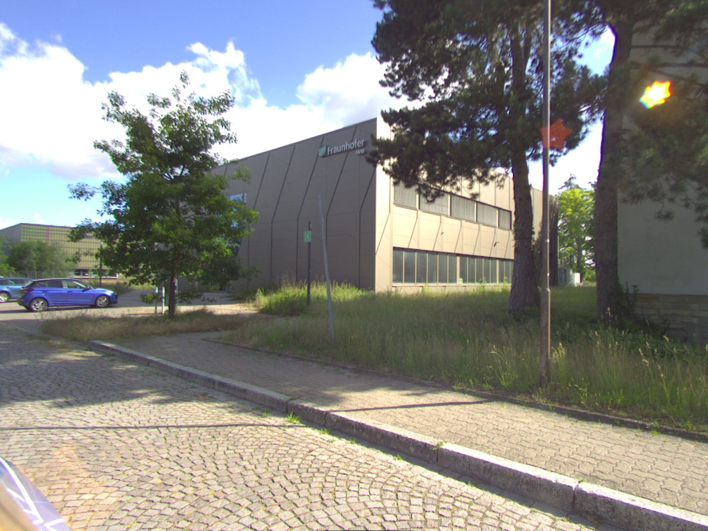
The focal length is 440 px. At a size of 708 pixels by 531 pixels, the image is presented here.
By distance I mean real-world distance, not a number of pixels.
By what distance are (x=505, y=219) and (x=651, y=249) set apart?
71.2 ft

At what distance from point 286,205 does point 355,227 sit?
6.65 m

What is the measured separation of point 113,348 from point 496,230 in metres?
31.1

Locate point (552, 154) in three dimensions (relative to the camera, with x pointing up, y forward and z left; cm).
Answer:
(132, 530, -242)

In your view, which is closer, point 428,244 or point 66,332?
point 66,332

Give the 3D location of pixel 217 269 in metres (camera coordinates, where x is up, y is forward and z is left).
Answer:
(-0.11, 14.29, 4.36)

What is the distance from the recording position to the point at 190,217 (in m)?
13.8

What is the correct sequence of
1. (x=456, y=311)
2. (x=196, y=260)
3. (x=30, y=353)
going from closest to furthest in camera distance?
(x=30, y=353) < (x=196, y=260) < (x=456, y=311)

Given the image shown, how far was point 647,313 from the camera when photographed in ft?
50.0

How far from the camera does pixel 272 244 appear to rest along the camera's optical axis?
100.0 ft

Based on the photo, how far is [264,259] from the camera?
31.0 metres

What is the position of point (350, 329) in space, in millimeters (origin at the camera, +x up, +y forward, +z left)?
(-1192, 8454, 62)

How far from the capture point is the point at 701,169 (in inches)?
262

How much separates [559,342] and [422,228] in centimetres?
1924

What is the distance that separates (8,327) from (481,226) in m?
28.3

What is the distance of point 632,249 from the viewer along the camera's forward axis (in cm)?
1566

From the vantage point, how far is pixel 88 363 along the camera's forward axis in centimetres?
821

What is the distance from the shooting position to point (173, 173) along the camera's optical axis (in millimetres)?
14537

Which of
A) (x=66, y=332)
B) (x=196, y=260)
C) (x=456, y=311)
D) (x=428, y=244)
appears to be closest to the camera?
(x=66, y=332)

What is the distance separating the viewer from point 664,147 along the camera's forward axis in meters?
7.02

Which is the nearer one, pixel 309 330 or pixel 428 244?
pixel 309 330

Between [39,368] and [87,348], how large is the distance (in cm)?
260

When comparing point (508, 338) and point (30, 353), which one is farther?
point (30, 353)
